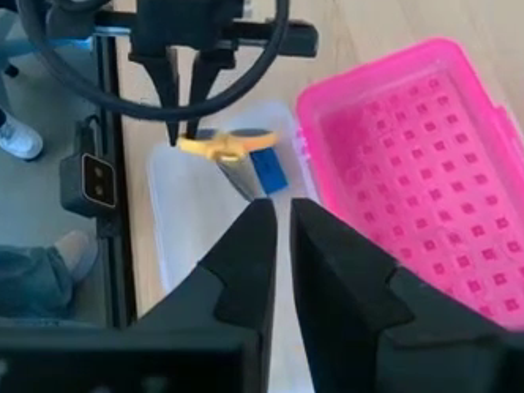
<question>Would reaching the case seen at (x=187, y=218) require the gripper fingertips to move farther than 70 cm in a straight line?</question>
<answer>No</answer>
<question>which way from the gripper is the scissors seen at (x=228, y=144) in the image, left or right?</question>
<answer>Left</answer>
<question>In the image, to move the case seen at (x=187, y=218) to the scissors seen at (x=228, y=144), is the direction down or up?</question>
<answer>Up</answer>
